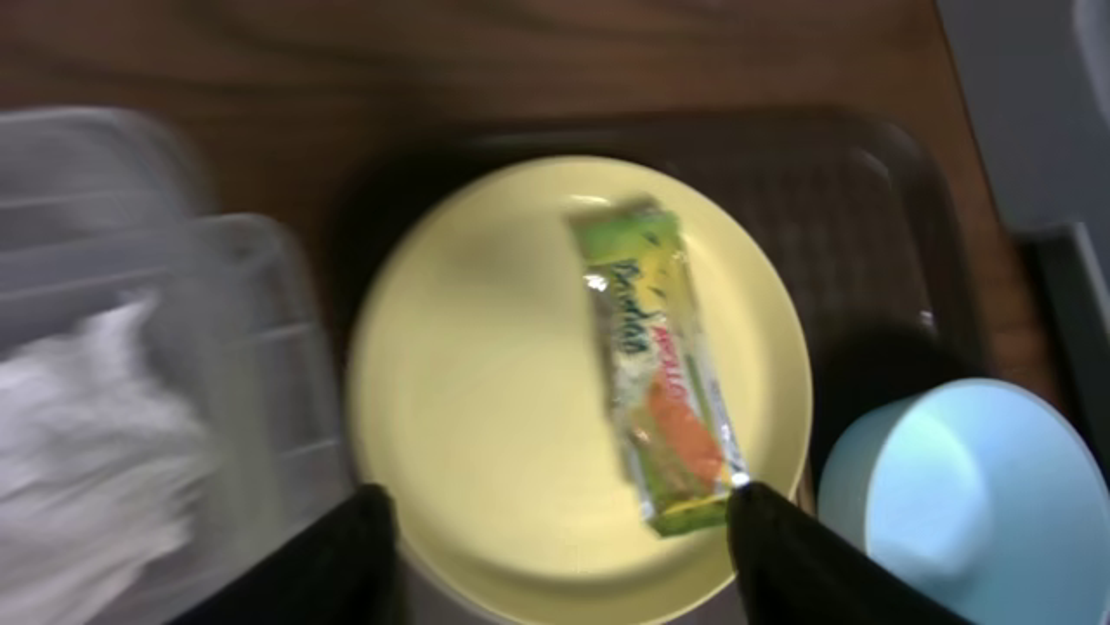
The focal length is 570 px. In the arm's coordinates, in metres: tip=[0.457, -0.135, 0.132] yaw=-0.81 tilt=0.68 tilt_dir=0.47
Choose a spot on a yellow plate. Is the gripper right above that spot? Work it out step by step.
Yellow plate: pixel (476, 382)
Where the gripper would land: (478, 461)
Error right in the image ≈ -0.001 m
Error up in the image ≈ 0.032 m
Image right, in the arm's axes = (cos(yaw), sin(yaw)) = (cos(-0.81), sin(-0.81)) = (0.689, -0.724)
Image up, in the arm's axes = (-sin(yaw), cos(yaw)) = (0.724, 0.689)
Move = error right · image right + error up · image up = -0.001 · (0.689, -0.724) + 0.032 · (0.724, 0.689) = (0.022, 0.023) m
New position = tip + move = (0.457, -0.135) + (0.022, 0.023) = (0.479, -0.112) m
Distance to move = √(0.022² + 0.023²) = 0.032 m
Lined up (within 0.02 m)? 0.032 ≥ 0.02, so no
